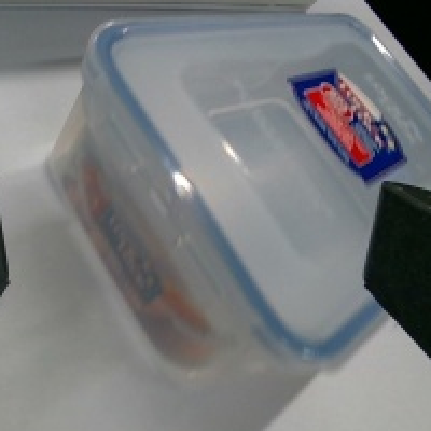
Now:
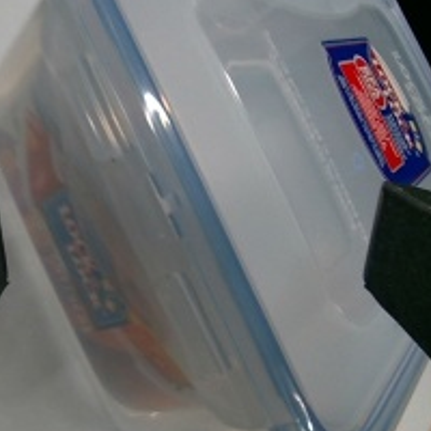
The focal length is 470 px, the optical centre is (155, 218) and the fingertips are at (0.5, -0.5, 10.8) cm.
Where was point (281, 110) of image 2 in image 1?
[253, 131]
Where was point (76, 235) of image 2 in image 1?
[122, 236]
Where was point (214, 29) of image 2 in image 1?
[195, 88]
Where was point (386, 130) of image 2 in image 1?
[353, 135]
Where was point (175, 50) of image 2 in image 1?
[167, 103]
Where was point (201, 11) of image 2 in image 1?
[185, 77]
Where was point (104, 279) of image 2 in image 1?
[143, 262]
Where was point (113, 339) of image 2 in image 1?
[156, 308]
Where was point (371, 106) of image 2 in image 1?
[337, 120]
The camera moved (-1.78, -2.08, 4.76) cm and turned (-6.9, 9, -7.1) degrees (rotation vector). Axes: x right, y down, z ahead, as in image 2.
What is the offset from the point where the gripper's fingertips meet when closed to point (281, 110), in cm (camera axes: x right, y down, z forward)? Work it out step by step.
Match in image 1: (253, 131)
Lens distortion: small
Without the rotation = (253, 131) rotated by (6.9, -9, 7.1) degrees = (193, 82)
Disparity in x = 193 - 281 = -88 px
Pixels from centre = 193 - 155 = 38 px
Depth = (focal length × move right - pixels from centre × move ahead) / disparity = (470 × (-1.78) - 38 × 4.76) / (-88) = (-836.6 - 180.88) / (-88) = -1017.48 / (-88) = 11.6 cm
Right of the camera = (x - centre x) × depth / focal length = (281 - 155) × 11.6 / 470 = 3.1 cm
Down from the camera = (y - centre y) × depth / focal length = (110 - 218) × 11.6 / 470 = -2.7 cm
Offset = (right, down, depth) - fingertips = (3.1, -2.7, 11.6) - (0.5, -0.5, 10.8) = (2.6, -2.2, 0.8) cm
Would closing now pinch that exact spot? no
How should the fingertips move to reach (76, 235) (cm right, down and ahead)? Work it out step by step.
Match in image 1: (122, 236)
Lens distortion: small
Without the rotation = (122, 236) rotated by (6.9, -9, 7.1) degrees = (48, 170)
Disparity in y = 170 - 235 = -65 px
Pixels from centre = 170 - 218 = -48 px
Depth = (focal length × move down - pixels from centre × move ahead) / disparity = (470 × (-2.08) - (-48) × 4.76) / (-65) = (-977.6 - (-228.48)) / (-65) = -749.12 / (-65) = 11.5 cm
Right of the camera = (x - centre x) × depth / focal length = (76 - 155) × 11.5 / 470 = -1.9 cm
Down from the camera = (y - centre y) × depth / focal length = (235 - 218) × 11.5 / 470 = 0.4 cm
Offset = (right, down, depth) - fingertips = (-1.9, 0.4, 11.5) - (0.5, -0.5, 10.8) = (-2.4, 0.9, 0.7) cm
Would closing now pinch that exact spot? maybe
